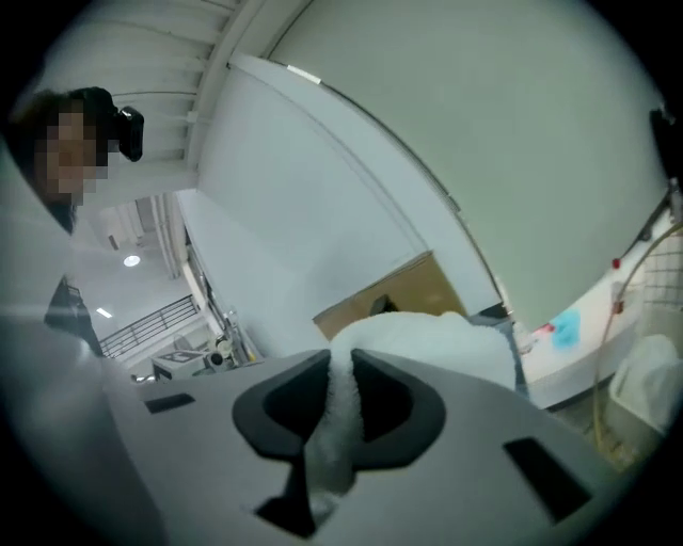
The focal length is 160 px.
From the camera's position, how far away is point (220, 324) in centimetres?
368.9

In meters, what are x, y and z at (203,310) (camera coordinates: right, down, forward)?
(-4.298, 1.284, 4.037)

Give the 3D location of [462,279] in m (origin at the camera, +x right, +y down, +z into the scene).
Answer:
(0.306, 0.026, 0.348)

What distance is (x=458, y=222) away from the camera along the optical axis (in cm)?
31.8

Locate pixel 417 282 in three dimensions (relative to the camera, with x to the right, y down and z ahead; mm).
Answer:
(205, 33, 404)

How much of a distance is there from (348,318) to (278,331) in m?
0.71

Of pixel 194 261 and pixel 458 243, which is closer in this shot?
pixel 458 243

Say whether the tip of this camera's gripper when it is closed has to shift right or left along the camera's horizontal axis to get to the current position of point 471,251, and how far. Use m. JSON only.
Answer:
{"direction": "right", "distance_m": 0.315}

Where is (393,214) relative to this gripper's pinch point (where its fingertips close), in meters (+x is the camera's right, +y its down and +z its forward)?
(0.149, -0.202, 0.306)

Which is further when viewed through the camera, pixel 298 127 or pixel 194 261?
pixel 194 261

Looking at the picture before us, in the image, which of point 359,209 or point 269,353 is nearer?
point 359,209

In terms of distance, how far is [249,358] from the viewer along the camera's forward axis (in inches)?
45.38

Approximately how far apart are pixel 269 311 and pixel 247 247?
451mm

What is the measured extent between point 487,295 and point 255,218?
3.265 feet

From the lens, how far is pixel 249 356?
3.845 ft

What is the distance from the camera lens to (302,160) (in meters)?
0.51

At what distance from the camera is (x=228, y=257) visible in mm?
1158

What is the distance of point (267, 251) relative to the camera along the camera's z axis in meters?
0.80

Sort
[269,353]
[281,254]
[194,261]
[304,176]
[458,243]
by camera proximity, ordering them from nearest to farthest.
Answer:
[458,243] < [304,176] < [281,254] < [269,353] < [194,261]

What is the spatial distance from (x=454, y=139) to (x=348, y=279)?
59.3cm

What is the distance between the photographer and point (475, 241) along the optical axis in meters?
0.42

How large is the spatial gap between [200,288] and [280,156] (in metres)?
5.53

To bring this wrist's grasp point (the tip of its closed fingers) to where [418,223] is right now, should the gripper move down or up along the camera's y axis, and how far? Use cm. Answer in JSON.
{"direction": "up", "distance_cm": 16.8}

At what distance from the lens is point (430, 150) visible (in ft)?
1.33

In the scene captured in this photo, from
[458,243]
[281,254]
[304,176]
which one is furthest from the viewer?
[281,254]

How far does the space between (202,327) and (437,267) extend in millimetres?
6524

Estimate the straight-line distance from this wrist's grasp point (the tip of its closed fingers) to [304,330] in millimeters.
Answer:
823
